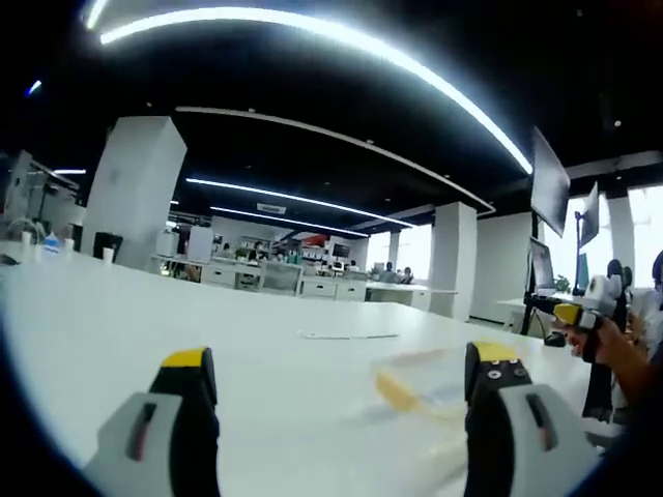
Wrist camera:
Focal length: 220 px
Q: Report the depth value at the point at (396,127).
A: about 2.46 metres
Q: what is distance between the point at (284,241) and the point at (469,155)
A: about 4.56 metres
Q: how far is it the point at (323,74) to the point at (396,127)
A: about 1.20 metres
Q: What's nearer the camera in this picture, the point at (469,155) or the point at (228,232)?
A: the point at (469,155)
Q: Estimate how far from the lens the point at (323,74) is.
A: about 1.69 metres
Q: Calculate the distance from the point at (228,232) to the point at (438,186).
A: about 4.97 metres
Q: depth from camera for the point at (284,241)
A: about 5.48 metres
